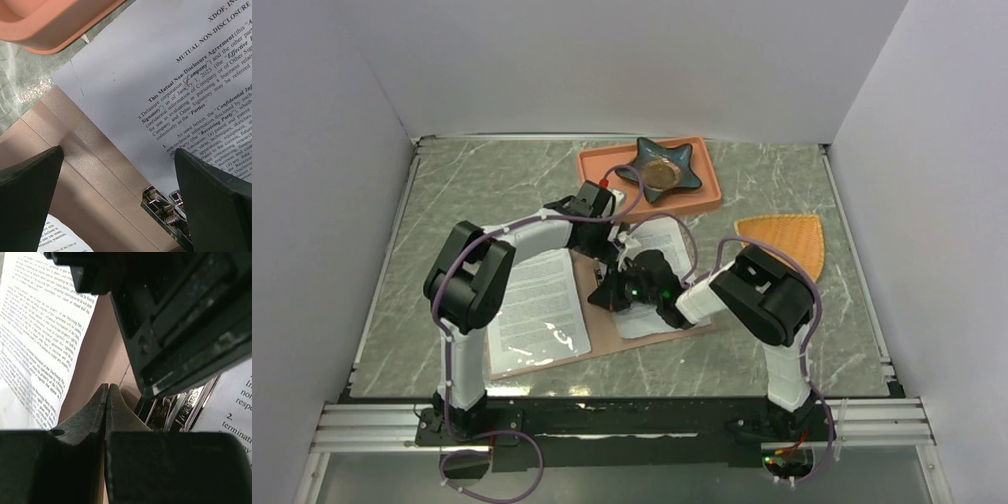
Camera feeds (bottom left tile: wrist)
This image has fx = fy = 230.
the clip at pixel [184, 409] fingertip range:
4.9 cm.
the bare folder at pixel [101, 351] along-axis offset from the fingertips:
2.9 cm.
